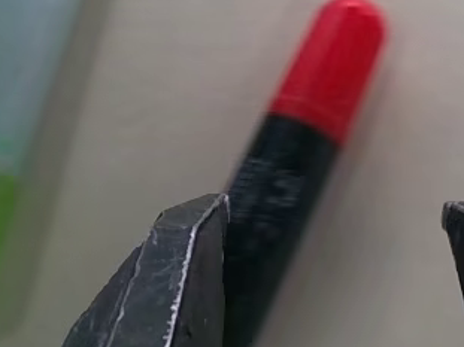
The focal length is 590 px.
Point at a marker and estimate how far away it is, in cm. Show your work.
Position in the image: (281, 174)
Edges: (235, 173), (313, 208)
Apparent size = sqrt((313 - 235)^2 + (208 - 173)^2) = 85 px
Actual size ≈ 1.8 cm
Depth = focal length * actual size / apparent size = 590 * 1.8 / 85 = 12.5 cm
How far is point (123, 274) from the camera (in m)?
0.069
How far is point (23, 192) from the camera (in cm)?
12.8
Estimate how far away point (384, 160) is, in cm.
13.1
